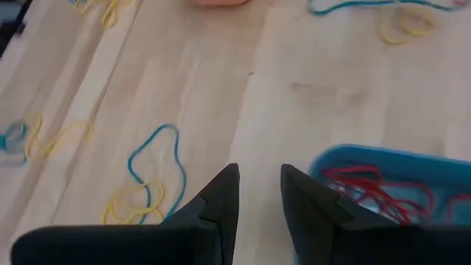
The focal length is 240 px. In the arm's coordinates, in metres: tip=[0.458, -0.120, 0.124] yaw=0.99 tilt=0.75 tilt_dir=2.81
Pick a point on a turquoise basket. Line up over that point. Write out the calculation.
Turquoise basket: pixel (444, 173)
Going straight down, the gripper lands at: (276, 200)
Gap right in the picture ≈ 0.119 m
Gap up in the picture ≈ 0.012 m
Picture right, in the arm's axes = (cos(yaw), sin(yaw)) = (cos(0.99), sin(0.99)) = (0.549, 0.836)
Picture up, in the arm's axes = (-sin(yaw), cos(yaw)) = (-0.836, 0.549)
Move = gap right × picture right + gap up × picture up = 0.119 × (0.549, 0.836) + 0.012 × (-0.836, 0.549) = (0.055, 0.106) m
Goal = tip + move = (0.458, -0.120) + (0.055, 0.106) = (0.513, -0.014) m
Length of the move = √(0.055² + 0.106²) = 0.119 m
Already lined up (within 0.02 m)? 0.119 ≥ 0.02, so no
